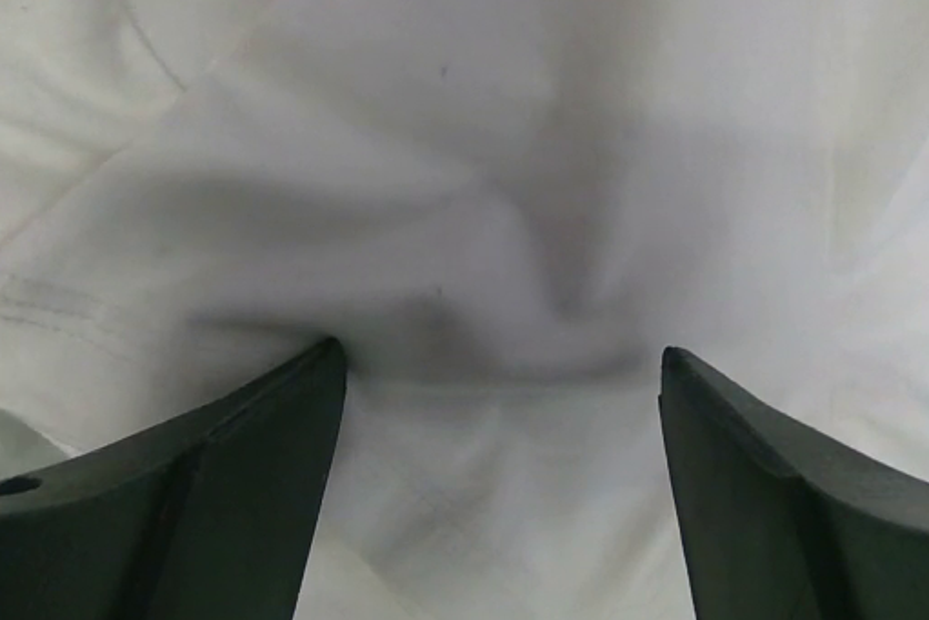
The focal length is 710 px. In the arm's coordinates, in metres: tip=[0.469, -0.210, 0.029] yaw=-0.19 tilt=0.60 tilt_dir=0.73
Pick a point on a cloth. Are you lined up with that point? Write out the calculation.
Cloth: pixel (515, 115)
Going straight down, the gripper lands at: (484, 340)
Error right in the image ≈ 0.008 m
Error up in the image ≈ 0.048 m
Image right, in the arm's axes = (cos(yaw), sin(yaw)) = (cos(-0.19), sin(-0.19)) = (0.982, -0.189)
Image up, in the arm's axes = (-sin(yaw), cos(yaw)) = (0.189, 0.982)
Move = error right × image right + error up × image up = 0.008 × (0.982, -0.189) + 0.048 × (0.189, 0.982) = (0.017, 0.046) m
Target = tip + move = (0.469, -0.210) + (0.017, 0.046) = (0.486, -0.164) m
Length of the move = √(0.017² + 0.046²) = 0.049 m
Lined up (within 0.02 m)? 0.049 ≥ 0.02, so no
